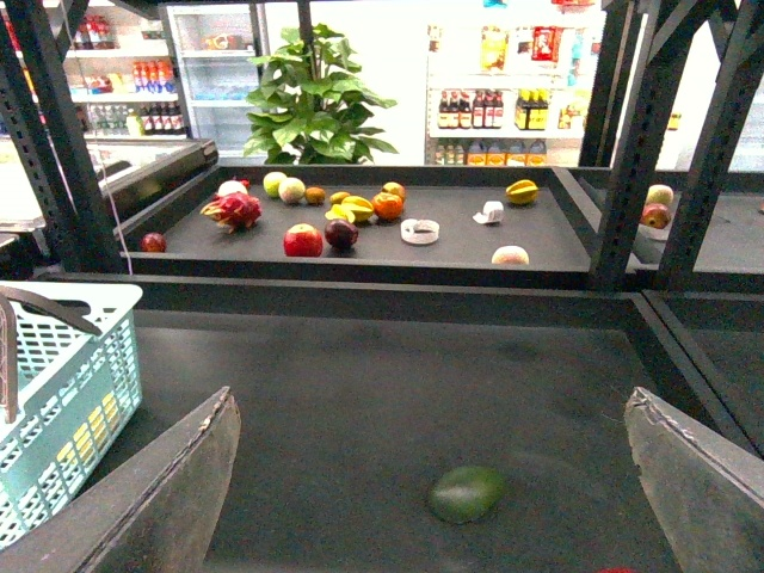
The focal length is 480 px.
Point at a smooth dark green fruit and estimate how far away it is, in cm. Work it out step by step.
Position in the image: (468, 493)
Edge pixels: (431, 511), (502, 476)
Span in the image = √((502 - 431)² + (511 - 476)²) = 79 px
Physical span ≈ 9.3 cm
Distance = focal length × physical span / span in the image = 480 × 9.3 / 79 = 56.5 cm
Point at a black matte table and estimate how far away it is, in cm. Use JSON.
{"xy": [358, 406], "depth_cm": 71.5}
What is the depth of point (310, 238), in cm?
113.6
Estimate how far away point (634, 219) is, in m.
0.83
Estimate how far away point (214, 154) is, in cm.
180.0
